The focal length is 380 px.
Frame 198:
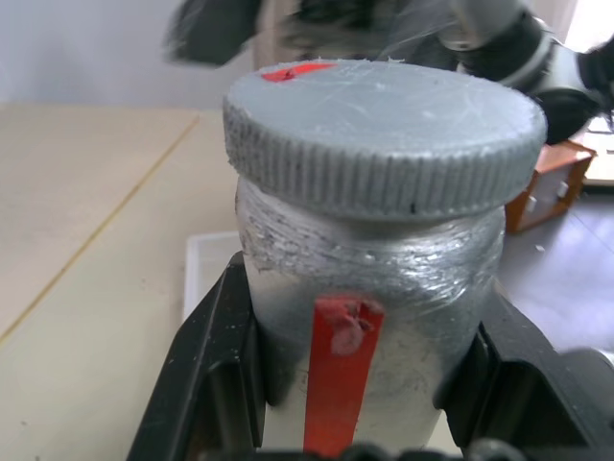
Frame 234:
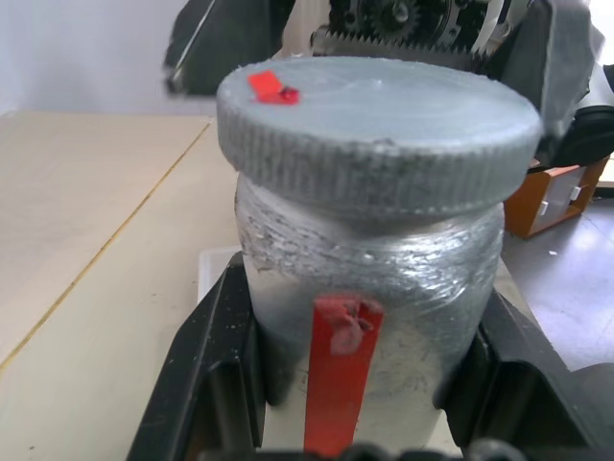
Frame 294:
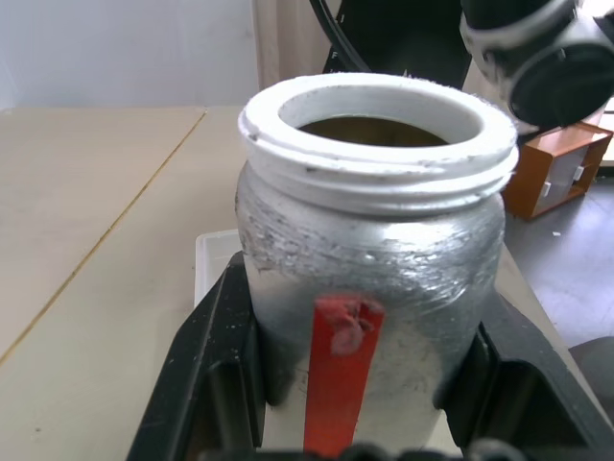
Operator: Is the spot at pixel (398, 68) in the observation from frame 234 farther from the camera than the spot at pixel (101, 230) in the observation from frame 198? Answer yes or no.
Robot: no
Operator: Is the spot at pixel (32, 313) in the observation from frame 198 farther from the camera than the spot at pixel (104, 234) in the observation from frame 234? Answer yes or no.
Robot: no
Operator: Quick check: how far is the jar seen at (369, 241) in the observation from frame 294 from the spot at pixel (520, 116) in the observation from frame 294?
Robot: 25.8 cm
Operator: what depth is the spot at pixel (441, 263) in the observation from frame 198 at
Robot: 5.4 cm
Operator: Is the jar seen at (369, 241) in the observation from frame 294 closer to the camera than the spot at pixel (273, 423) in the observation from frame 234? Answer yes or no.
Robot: yes
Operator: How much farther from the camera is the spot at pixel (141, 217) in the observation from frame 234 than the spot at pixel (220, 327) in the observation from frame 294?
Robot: 34.1 cm
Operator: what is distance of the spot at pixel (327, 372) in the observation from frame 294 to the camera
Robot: 6.0 cm
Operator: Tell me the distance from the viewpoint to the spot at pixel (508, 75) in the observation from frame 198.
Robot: 27.7 cm
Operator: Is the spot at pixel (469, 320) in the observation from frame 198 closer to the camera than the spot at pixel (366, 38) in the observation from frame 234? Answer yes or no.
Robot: yes
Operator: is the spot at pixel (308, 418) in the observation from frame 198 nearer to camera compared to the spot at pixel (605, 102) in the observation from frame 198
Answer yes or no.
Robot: yes
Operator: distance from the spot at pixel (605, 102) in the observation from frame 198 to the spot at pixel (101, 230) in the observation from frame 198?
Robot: 45.0 cm
